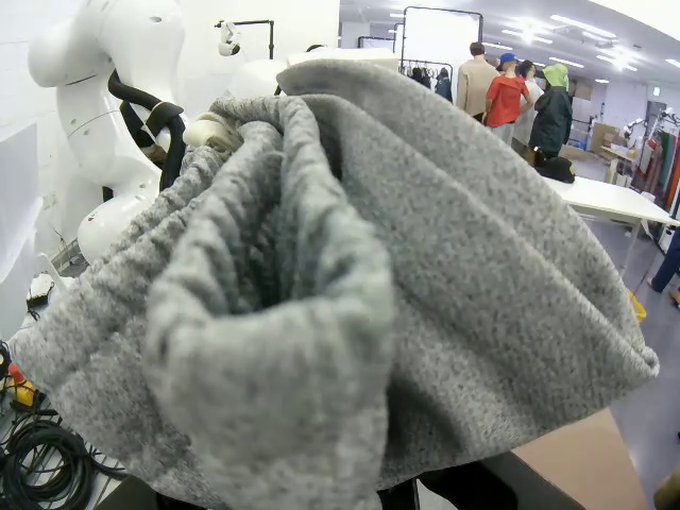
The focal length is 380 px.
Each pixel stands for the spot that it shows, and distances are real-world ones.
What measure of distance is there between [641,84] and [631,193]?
13.355ft

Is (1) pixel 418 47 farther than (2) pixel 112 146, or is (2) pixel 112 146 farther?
(1) pixel 418 47

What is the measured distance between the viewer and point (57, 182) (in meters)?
2.352

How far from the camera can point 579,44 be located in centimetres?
416.0

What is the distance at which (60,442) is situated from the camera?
52.5cm

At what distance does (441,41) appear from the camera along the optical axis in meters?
3.704

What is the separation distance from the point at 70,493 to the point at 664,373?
8.786 feet

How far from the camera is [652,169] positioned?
3357 millimetres

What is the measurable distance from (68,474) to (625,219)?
2.246 meters

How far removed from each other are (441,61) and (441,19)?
0.505m

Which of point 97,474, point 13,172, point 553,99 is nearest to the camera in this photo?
point 97,474

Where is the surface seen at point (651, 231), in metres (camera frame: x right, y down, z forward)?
(3.596, -0.387, 3.412)

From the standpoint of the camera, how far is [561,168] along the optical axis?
1.811 meters

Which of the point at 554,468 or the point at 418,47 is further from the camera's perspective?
the point at 418,47

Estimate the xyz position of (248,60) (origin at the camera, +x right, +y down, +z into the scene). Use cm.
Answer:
(-59.7, -132.1, 220.5)

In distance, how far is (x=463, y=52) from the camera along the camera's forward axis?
366.7 centimetres

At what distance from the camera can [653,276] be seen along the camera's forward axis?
2616 millimetres
